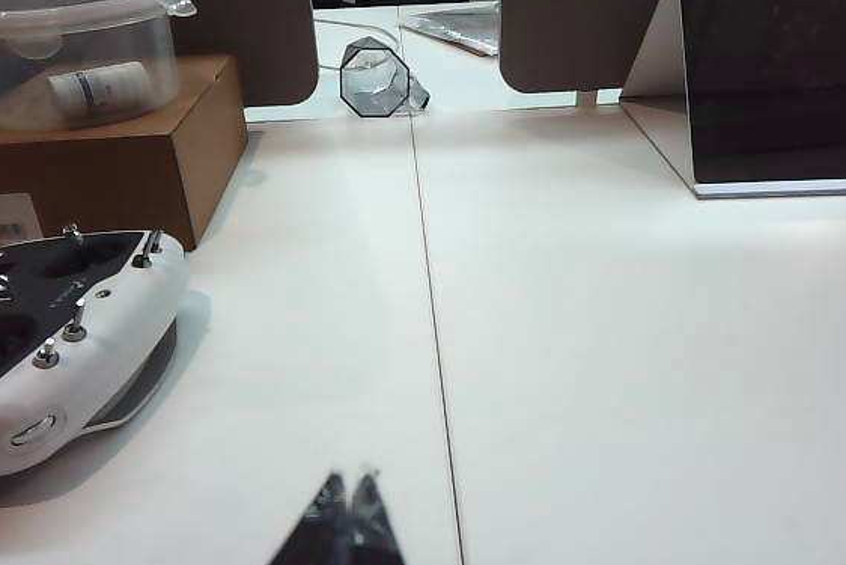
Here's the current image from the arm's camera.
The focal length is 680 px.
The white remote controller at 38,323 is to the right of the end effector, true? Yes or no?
no
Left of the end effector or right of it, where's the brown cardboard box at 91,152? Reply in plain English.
The brown cardboard box at 91,152? left.
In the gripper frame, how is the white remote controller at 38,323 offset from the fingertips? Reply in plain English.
You'd move 17.4 cm to the left, 11.9 cm down and 19.8 cm forward.
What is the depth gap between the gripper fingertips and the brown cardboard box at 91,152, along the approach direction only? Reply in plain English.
Something like 36.2 cm.
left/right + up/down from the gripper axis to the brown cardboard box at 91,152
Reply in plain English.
In the end effector's frame, pointing the fingers straight at the brown cardboard box at 91,152 calls for a shift of 21.5 cm to the left and 10.0 cm down.
